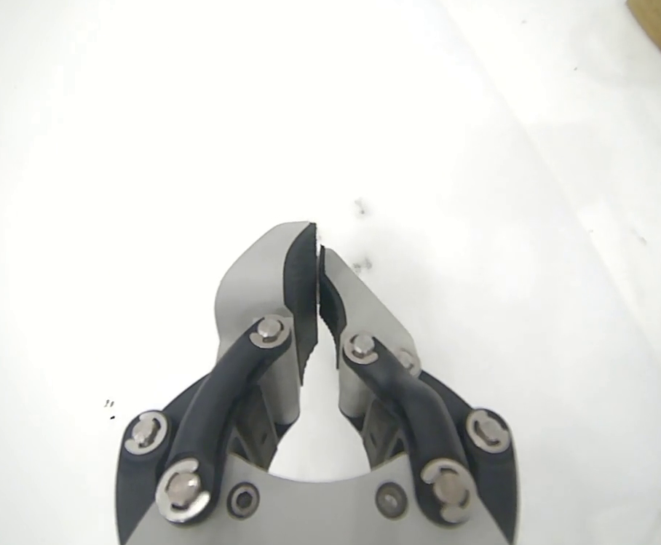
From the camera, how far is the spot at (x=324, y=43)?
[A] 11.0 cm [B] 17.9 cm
B

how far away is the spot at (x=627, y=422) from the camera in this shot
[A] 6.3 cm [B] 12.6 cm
B

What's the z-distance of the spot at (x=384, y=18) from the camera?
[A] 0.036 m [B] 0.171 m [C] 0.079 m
B

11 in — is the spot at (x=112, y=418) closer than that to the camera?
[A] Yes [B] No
A

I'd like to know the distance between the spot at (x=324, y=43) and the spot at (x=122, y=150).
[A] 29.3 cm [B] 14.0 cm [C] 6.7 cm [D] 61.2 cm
B

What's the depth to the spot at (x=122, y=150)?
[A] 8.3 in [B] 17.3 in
A

